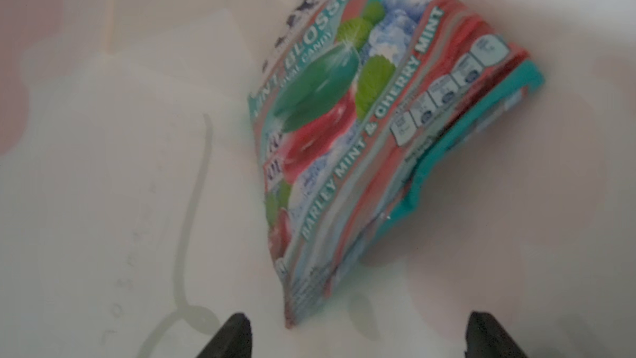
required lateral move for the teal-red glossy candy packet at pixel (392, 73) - Right.
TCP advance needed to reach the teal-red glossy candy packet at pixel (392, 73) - 6.0 centimetres.
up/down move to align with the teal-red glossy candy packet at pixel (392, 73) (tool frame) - 4.7 centimetres up.
